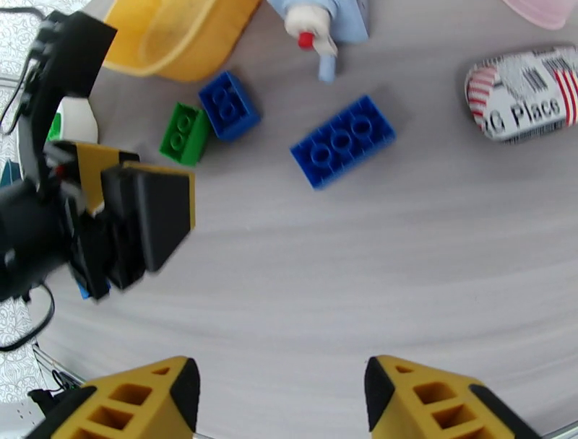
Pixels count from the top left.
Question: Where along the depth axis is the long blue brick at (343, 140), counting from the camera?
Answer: The long blue brick at (343, 140) sits about 19.0 cm away.

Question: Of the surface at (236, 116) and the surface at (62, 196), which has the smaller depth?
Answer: The surface at (62, 196) is closest.

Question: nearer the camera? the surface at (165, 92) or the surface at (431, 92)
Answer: The surface at (431, 92) is nearer the lens.

